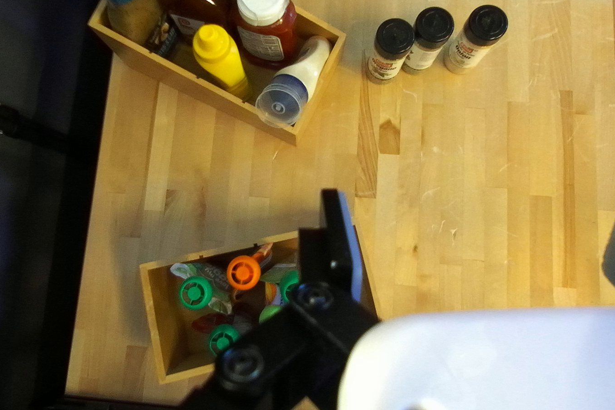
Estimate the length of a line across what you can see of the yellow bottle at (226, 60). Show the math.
True span ≈ 3.9 cm
Endpoints: (211, 73), (238, 51)
Apparent span = sqrt((238 - 211)^2 + (73 - 51)^2) = 35 px
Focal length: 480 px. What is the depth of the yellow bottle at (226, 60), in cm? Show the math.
Distance = focal length * true span / apparent span = 480 * 3.9 / 35 = 53.5 cm
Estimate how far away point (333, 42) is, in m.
0.619
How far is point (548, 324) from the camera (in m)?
0.078
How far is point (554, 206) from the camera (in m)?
0.618
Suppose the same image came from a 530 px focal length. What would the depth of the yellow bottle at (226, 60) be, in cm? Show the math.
Distance = focal length * true span / apparent span = 530 * 3.9 / 35 = 59.1 cm
